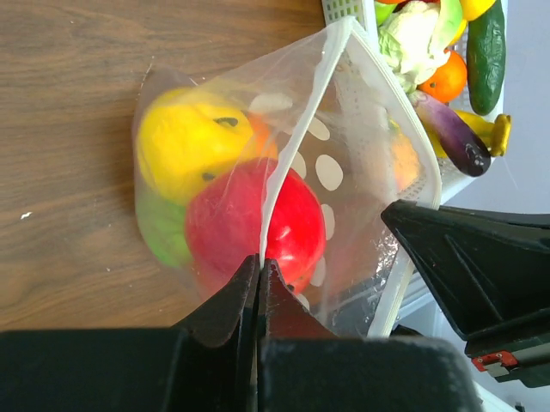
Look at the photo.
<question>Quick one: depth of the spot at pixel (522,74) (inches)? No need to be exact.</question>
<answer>About 22 in.</answer>
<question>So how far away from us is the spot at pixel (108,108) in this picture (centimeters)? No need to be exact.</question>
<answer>About 30 cm.</answer>
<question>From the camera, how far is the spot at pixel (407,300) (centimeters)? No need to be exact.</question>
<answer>About 67 cm.</answer>
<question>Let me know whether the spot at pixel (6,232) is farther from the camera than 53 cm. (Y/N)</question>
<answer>N.</answer>
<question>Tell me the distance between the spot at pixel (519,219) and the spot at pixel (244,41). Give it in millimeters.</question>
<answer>About 310 mm.</answer>
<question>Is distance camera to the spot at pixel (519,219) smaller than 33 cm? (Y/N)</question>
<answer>Y.</answer>
